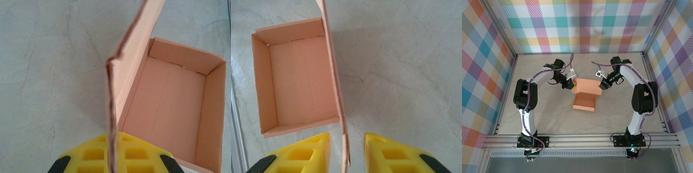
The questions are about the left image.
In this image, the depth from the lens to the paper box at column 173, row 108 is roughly twenty-one centimetres.
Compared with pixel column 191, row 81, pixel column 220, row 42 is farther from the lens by eleven centimetres.
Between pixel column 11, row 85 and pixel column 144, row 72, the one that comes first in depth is pixel column 11, row 85.
